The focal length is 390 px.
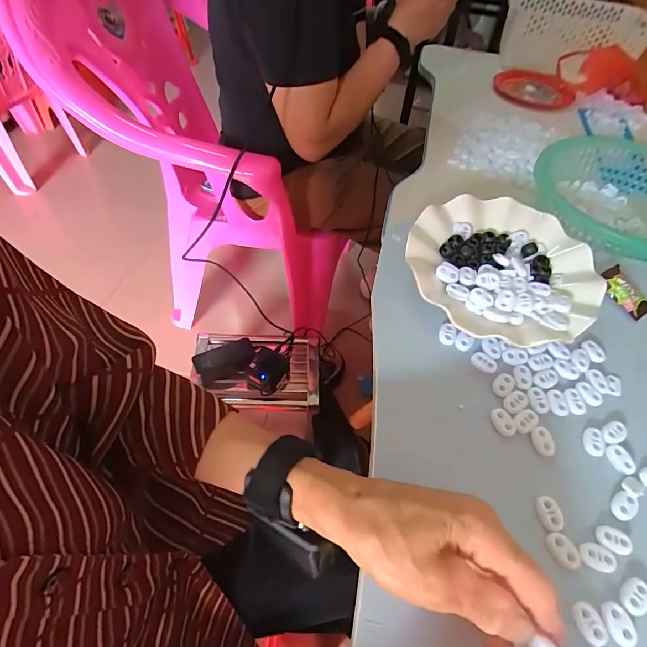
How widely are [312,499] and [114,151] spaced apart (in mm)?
2227

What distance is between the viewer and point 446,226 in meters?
0.410

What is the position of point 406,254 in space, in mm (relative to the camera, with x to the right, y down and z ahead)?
(78, -65, 370)

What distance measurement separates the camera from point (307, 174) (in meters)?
0.806

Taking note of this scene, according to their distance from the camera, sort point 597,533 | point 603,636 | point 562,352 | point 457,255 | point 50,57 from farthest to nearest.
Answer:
point 50,57, point 457,255, point 562,352, point 597,533, point 603,636

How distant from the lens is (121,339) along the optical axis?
12.61 inches

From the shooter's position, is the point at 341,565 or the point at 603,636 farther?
the point at 341,565

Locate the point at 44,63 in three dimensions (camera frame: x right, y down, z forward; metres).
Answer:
(-0.471, -0.439, 0.664)

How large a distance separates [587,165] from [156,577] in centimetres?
68.1

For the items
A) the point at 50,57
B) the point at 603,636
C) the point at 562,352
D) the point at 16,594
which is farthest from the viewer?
the point at 50,57

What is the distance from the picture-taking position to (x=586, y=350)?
34.4cm

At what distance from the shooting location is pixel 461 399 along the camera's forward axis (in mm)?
320

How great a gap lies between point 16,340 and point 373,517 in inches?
8.69

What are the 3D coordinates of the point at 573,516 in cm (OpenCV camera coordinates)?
(17.3, 13.4, 27.3)

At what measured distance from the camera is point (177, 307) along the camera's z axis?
1.263 metres

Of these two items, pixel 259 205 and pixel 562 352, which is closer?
pixel 562 352

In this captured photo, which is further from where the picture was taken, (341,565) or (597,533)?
(341,565)

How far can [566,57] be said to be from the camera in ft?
2.530

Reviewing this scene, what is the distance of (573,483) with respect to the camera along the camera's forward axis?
11.20 inches

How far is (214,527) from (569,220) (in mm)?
505

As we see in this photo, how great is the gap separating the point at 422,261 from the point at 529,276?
0.102 metres

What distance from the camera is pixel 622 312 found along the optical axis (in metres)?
0.374

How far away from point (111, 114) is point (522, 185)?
2.310ft
